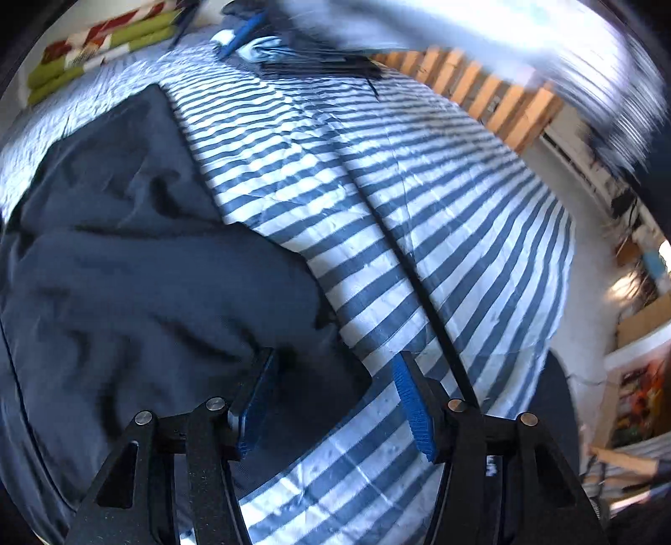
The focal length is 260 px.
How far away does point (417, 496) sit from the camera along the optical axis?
11.5 centimetres

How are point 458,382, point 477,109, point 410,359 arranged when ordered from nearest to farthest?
1. point 410,359
2. point 458,382
3. point 477,109

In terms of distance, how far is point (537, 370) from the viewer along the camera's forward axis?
166 millimetres

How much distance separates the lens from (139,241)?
0.130 m

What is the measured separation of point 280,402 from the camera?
0.398 ft

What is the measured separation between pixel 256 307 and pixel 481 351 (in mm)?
163

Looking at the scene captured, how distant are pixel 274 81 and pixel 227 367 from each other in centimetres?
40.6

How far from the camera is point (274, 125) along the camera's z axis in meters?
0.244

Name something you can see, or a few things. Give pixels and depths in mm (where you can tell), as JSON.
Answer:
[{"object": "pants", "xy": [146, 273], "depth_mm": 127}, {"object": "thin black cable", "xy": [419, 289]}, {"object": "bed", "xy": [461, 218], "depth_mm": 242}, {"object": "wooden slatted rail", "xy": [482, 92], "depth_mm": 405}]

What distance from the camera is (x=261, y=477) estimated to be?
104 mm

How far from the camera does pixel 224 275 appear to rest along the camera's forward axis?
134 millimetres

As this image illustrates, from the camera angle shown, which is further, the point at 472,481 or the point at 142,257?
the point at 142,257

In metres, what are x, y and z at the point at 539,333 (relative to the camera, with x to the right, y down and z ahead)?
(0.186, 0.044, 0.185)

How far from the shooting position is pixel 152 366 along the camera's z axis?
0.111 m

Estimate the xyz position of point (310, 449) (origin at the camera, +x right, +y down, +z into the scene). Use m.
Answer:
(-0.016, 0.090, 0.121)

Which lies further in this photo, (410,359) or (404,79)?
(404,79)

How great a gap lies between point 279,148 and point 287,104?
11.7 centimetres

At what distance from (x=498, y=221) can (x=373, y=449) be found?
0.276 metres
